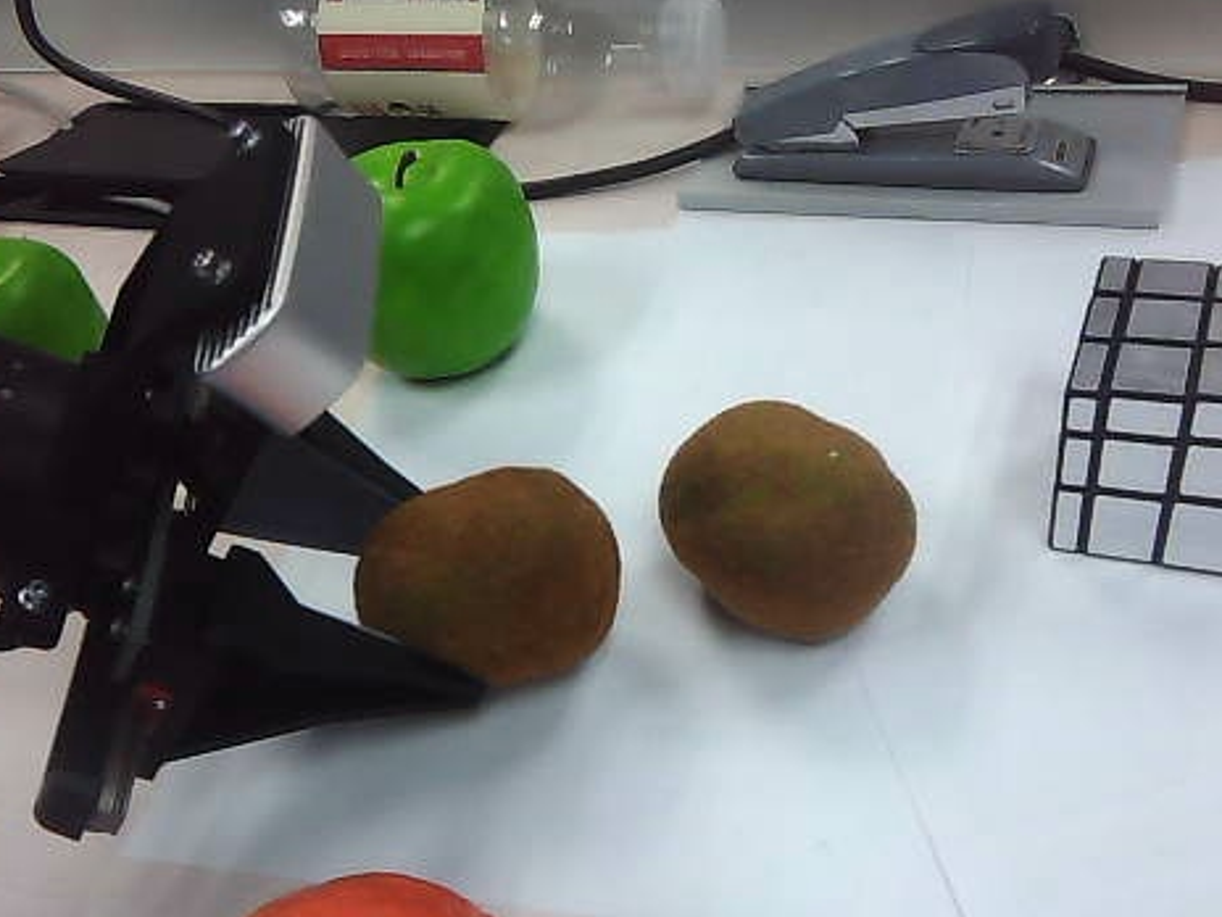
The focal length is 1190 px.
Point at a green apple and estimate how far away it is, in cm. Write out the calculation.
Pixel: (456, 243)
Edges: (441, 139), (461, 373)
Apparent span = √((461 − 441)² + (373 − 139)²) = 235 px
True span ≈ 7.8 cm
Depth = focal length × true span ÷ apparent span = 1190 × 7.8 ÷ 235 = 39.5 cm
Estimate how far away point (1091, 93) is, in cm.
48.1
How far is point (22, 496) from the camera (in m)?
0.245
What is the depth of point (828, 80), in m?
0.455
